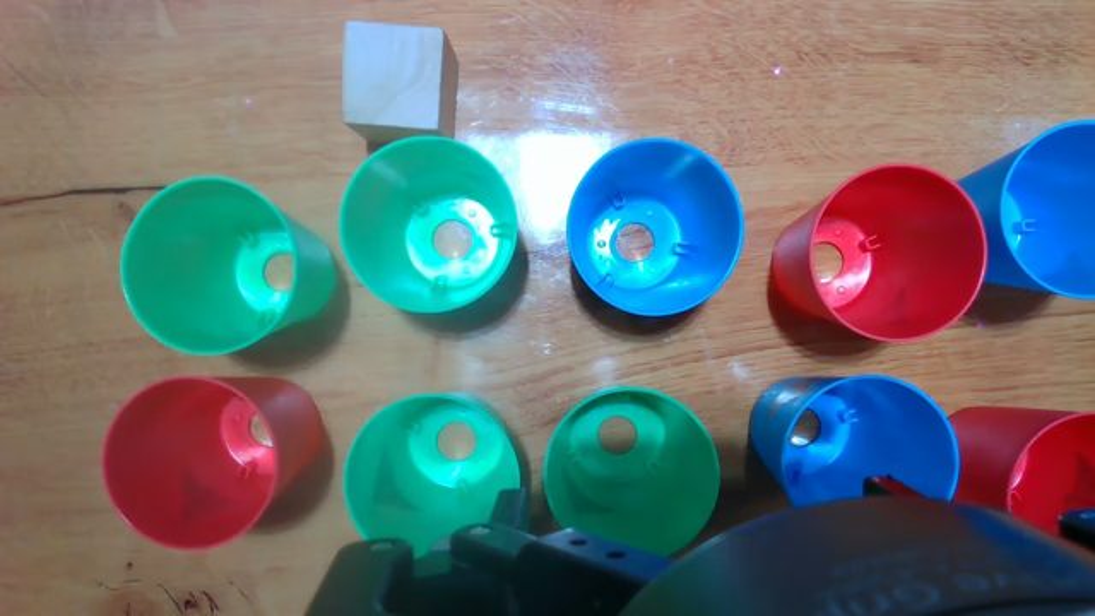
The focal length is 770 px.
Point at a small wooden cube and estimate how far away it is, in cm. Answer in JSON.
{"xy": [401, 69], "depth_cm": 37.3}
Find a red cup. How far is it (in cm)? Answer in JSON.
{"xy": [214, 438], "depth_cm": 41.4}
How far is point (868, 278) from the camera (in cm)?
42.3
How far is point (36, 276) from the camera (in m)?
0.43
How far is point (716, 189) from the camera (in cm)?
34.9
